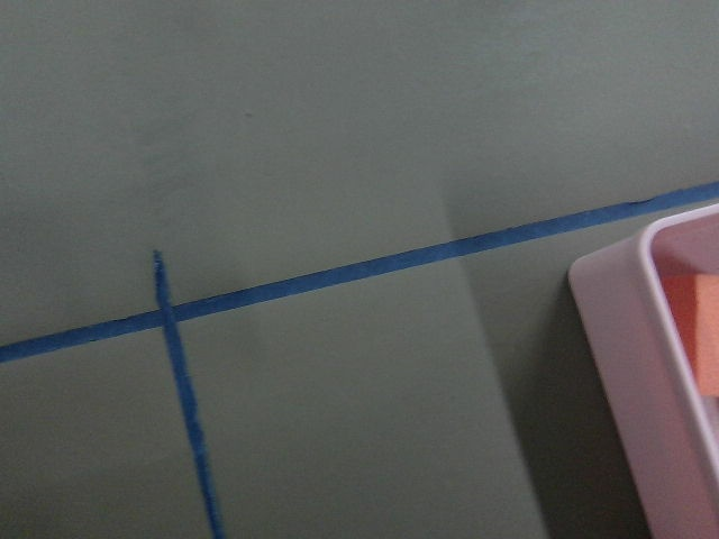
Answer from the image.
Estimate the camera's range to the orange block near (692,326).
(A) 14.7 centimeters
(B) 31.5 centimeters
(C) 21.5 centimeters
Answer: (B) 31.5 centimeters
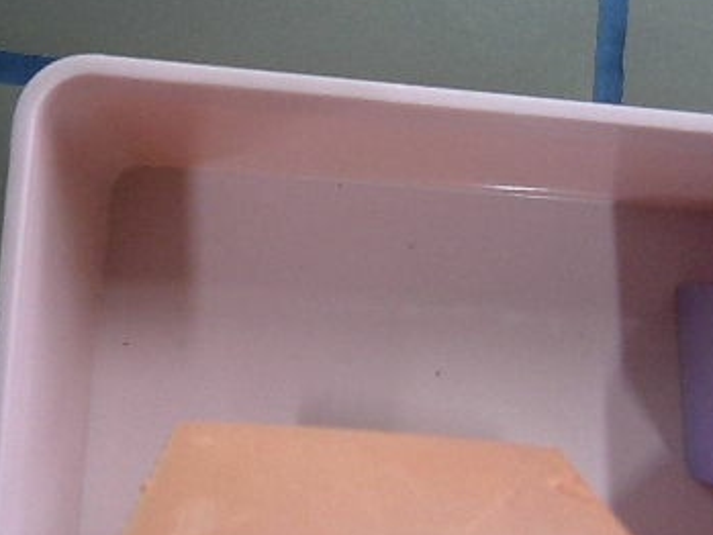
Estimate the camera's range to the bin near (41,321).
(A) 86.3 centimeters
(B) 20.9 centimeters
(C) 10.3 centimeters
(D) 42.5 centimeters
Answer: (B) 20.9 centimeters
